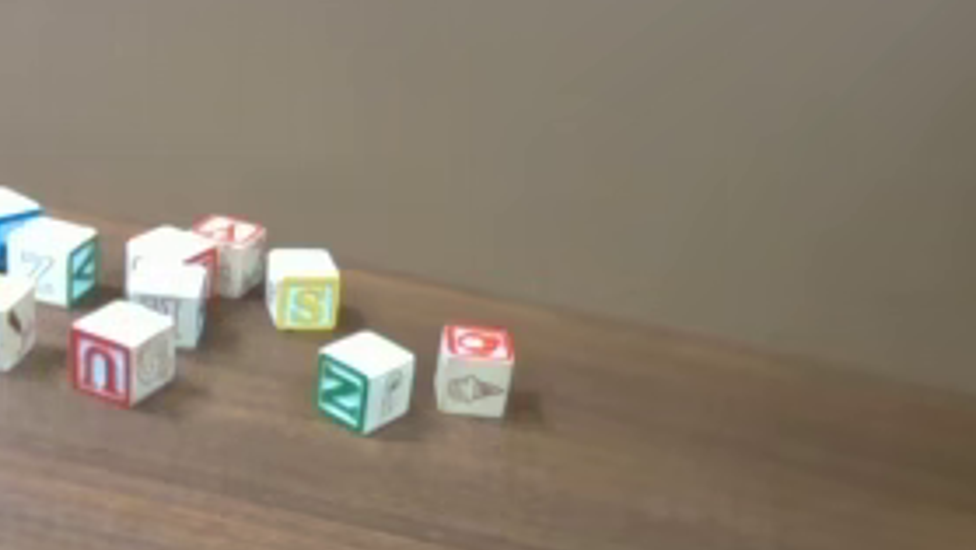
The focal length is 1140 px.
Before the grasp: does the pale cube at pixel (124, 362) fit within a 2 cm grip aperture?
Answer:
no
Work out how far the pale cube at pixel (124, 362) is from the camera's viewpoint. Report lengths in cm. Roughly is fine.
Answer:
45 cm
